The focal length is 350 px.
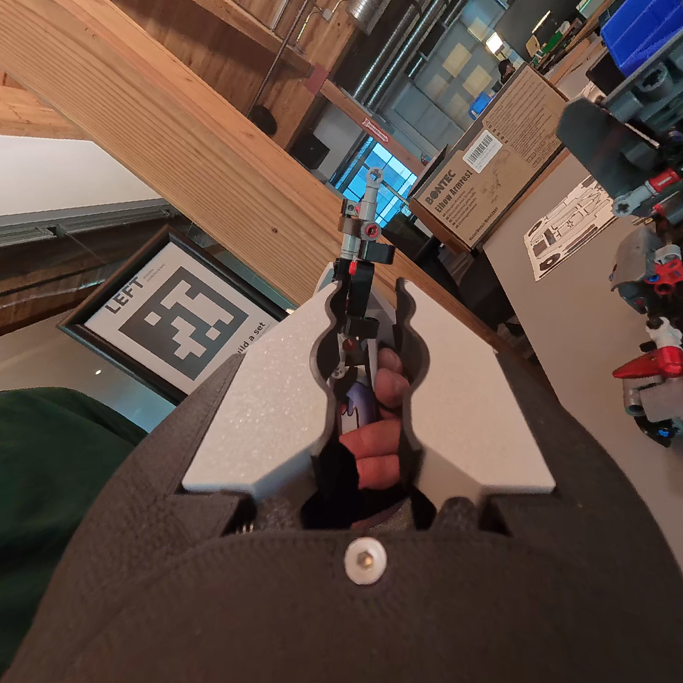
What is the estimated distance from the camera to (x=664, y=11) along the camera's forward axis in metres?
0.36

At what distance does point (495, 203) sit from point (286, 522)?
0.66 meters

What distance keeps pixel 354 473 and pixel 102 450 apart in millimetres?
235

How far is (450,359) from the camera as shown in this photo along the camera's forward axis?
0.297 ft

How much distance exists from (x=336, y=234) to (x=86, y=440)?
1.437 feet

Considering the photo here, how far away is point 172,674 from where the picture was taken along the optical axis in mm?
44

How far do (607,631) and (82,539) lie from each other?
0.07 metres

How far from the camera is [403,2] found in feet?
14.70

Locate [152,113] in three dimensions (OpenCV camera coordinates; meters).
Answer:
(-0.312, -0.383, 0.591)

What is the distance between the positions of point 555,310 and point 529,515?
27.0cm

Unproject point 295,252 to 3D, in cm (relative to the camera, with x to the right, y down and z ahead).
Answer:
(-7.9, -16.4, 63.6)

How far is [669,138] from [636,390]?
0.325ft

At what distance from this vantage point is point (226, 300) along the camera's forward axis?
682 mm

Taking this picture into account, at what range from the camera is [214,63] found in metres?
3.62

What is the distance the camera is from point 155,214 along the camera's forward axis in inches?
109.83

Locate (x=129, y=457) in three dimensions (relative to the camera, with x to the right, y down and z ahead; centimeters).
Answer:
(-4.0, 2.1, 7.2)

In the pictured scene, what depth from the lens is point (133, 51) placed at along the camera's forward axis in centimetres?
56.8

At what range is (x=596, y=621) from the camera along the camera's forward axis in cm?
4.4
